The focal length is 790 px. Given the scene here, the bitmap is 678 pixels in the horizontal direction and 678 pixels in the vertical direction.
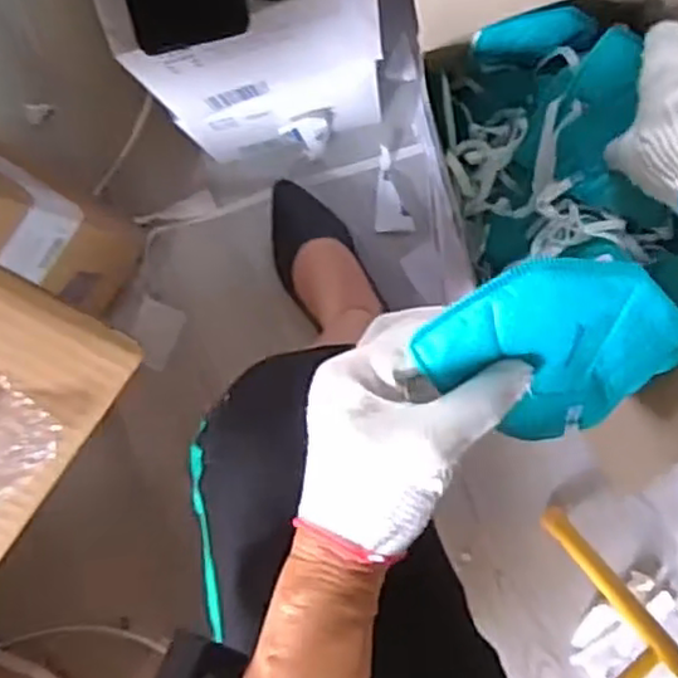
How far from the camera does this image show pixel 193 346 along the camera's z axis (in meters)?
0.923

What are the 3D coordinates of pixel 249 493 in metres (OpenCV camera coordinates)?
(-0.041, 0.075, 0.411)

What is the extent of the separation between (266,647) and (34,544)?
61.4cm

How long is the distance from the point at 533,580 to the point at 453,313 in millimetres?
638

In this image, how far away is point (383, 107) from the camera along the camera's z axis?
87.8 centimetres

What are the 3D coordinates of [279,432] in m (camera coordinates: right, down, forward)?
(-0.026, 0.043, 0.391)

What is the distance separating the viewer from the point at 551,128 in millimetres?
562

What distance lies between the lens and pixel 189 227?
0.901 meters

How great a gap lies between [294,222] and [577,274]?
0.571 metres

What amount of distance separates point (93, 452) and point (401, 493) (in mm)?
630

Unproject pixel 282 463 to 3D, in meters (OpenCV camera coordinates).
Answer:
(-0.024, 0.058, 0.390)

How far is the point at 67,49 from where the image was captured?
0.909 m

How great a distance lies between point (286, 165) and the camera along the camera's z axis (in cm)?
90.5

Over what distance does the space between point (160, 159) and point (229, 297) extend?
0.583 ft

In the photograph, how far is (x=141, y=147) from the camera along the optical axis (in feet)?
3.029

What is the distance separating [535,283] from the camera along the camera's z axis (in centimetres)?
34.2

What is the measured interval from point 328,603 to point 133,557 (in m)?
0.635

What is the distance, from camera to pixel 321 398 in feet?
1.228
